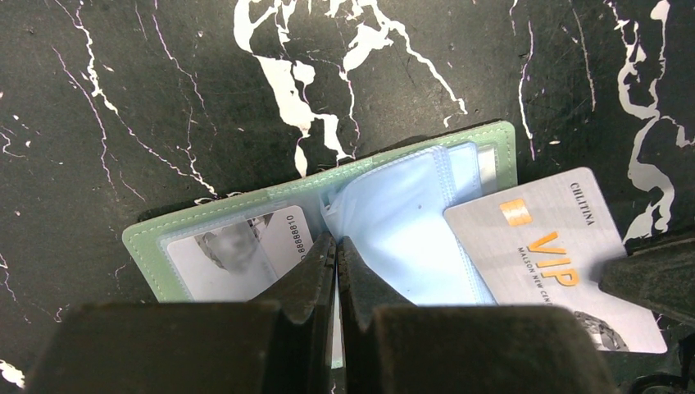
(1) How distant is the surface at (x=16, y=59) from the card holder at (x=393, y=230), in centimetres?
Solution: approx. 14.4 cm
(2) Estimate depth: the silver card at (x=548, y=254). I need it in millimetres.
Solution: approx. 136 mm
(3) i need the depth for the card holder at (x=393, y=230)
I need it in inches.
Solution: approx. 5.8 in
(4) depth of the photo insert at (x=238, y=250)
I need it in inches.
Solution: approx. 5.7 in
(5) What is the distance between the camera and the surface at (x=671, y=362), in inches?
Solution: approx. 8.8 in
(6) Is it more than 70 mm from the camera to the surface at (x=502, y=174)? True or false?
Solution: true
